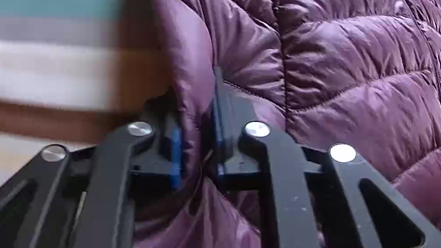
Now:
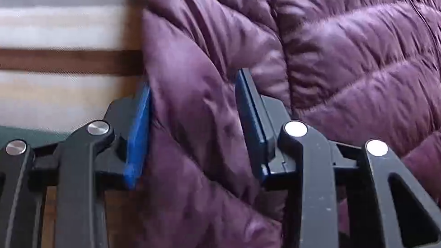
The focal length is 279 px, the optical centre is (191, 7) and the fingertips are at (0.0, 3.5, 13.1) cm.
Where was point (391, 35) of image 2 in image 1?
[394, 46]
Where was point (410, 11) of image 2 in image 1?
[413, 26]
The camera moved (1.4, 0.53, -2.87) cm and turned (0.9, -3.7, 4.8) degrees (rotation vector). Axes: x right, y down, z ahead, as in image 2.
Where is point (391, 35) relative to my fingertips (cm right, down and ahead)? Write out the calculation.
Match in image 1: (394, 46)
Lens distortion: too large to triangulate
Depth ≈ 16.1 cm
Right of the camera ≈ 14.3 cm
Down from the camera ≈ 2.0 cm
Offset = (right, down, depth) − fingertips = (14.3, 2.0, 16.1) − (0.0, 3.5, 13.1) = (14.3, -1.5, 3.0) cm
Would the fingertips close on that exact spot? no
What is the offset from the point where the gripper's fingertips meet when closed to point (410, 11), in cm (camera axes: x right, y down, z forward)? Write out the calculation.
Match in image 1: (413, 26)
Lens distortion: too large to triangulate
Depth ≈ 18.3 cm
Right of the camera ≈ 18.6 cm
Down from the camera ≈ 0.3 cm
Offset = (right, down, depth) − fingertips = (18.6, 0.3, 18.3) − (0.0, 3.5, 13.1) = (18.6, -3.2, 5.2) cm
Would the fingertips close on that exact spot? no
